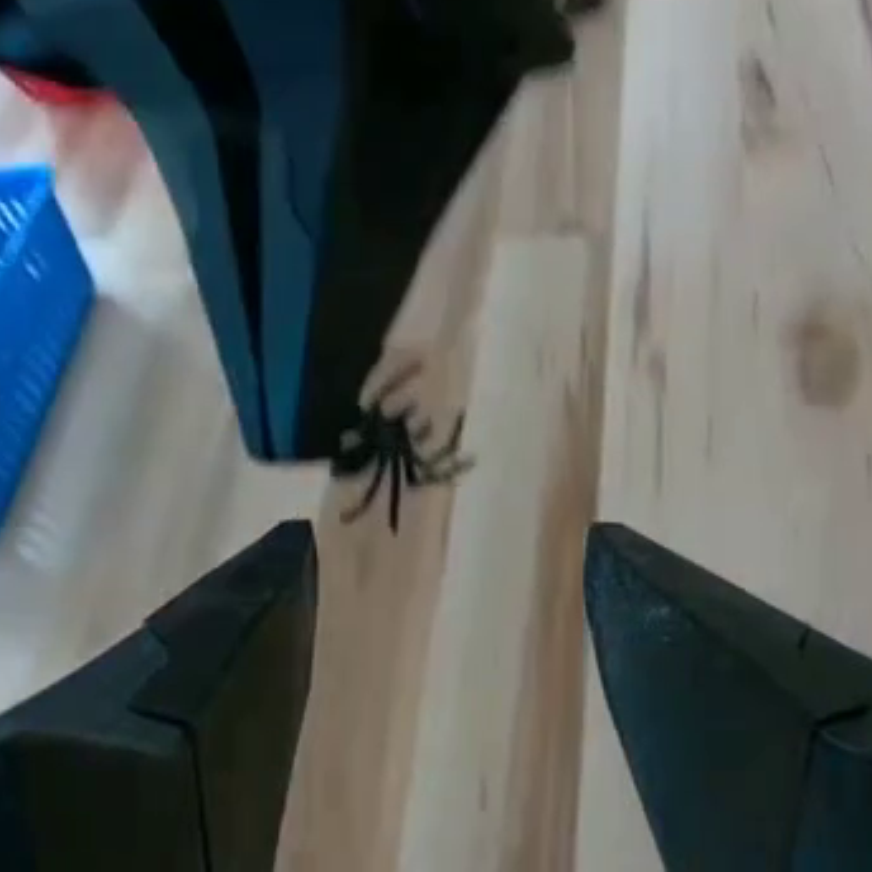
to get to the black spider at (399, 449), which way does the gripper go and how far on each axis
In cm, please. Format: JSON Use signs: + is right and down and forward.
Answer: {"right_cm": -0.8, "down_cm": -0.1, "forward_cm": 3.8}
